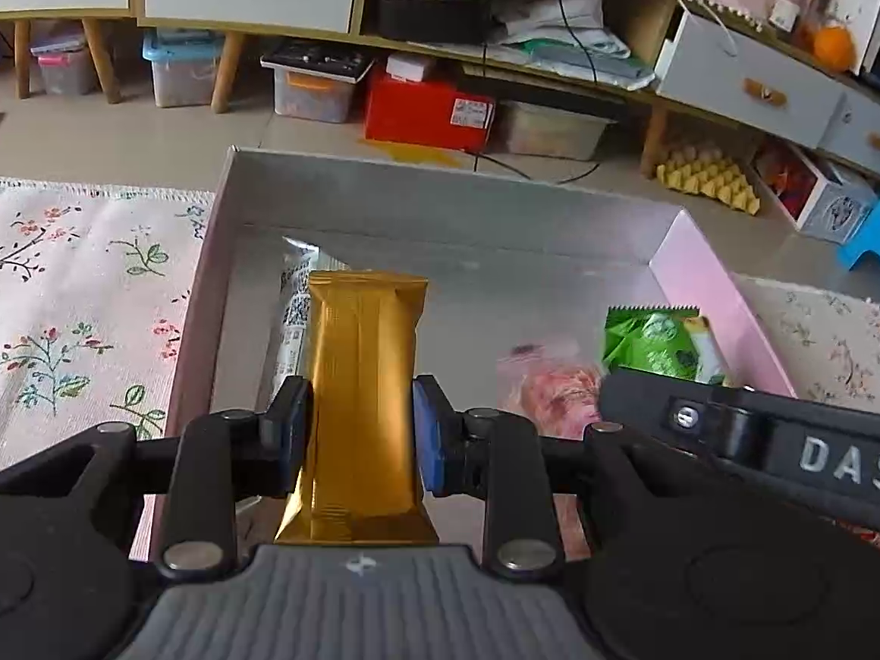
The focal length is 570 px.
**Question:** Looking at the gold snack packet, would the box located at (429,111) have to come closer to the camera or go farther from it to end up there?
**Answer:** closer

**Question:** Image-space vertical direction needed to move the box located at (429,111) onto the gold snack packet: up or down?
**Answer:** down

